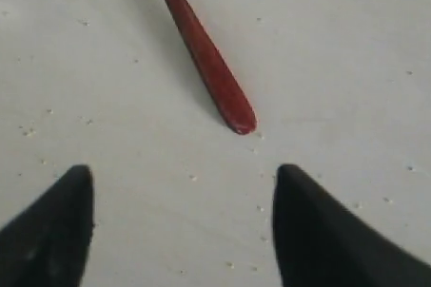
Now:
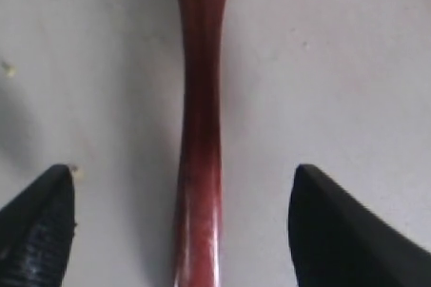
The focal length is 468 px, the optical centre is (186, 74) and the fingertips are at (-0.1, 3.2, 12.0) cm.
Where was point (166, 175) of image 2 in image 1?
[175, 37]
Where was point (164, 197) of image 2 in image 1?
[183, 51]
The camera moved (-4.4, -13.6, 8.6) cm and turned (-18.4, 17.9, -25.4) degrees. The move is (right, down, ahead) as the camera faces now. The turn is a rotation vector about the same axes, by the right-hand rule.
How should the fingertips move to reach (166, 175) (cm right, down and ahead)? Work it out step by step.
Match in image 1: (175, 37)
Lens distortion: small
Without the rotation = (175, 37) rotated by (18.4, -17.9, 25.4) degrees = (75, -163)
Disparity in y = -163 − 175 = -338 px
Pixels from centre = -163 − 74 = -237 px
Depth = (focal length × move down − pixels from centre × move ahead) ÷ disparity = (468 × (-13.6) − (-237) × 8.6) ÷ (-338) = (-6364.8 − (-2038.2)) ÷ (-338) = -4326.6 ÷ (-338) = 12.8 cm
Right of the camera = (x − centre x) × depth ÷ focal length = (166 − 186) × 12.8 ÷ 468 = -0.5 cm
Down from the camera = (y − centre y) × depth ÷ focal length = (175 − 74) × 12.8 ÷ 468 = 2.8 cm
Offset = (right, down, depth) − fingertips = (-0.5, 2.8, 12.8) − (-0.1, 3.2, 12.0) = (-0.4, -0.4, 0.8) cm
If I closed now, would that point be between the fingertips? maybe
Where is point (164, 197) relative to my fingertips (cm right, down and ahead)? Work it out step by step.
Match in image 1: (183, 51)
Lens distortion: small
Without the rotation = (183, 51) rotated by (18.4, -17.9, 25.4) degrees = (78, -143)
Disparity in y = -143 − 197 = -340 px
Pixels from centre = -143 − 74 = -217 px
Depth = (focal length × move down − pixels from centre × move ahead) ÷ disparity = (468 × (-13.6) − (-217) × 8.6) ÷ (-340) = (-6364.8 − (-1866.2)) ÷ (-340) = -4498.6 ÷ (-340) = 13.2 cm
Right of the camera = (x − centre x) × depth ÷ focal length = (164 − 186) × 13.2 ÷ 468 = -0.6 cm
Down from the camera = (y − centre y) × depth ÷ focal length = (197 − 74) × 13.2 ÷ 468 = 3.5 cm
Offset = (right, down, depth) − fingertips = (-0.6, 3.5, 13.2) − (-0.1, 3.2, 12.0) = (-0.5, 0.3, 1.2) cm
If I closed now, would that point be between the fingertips? maybe
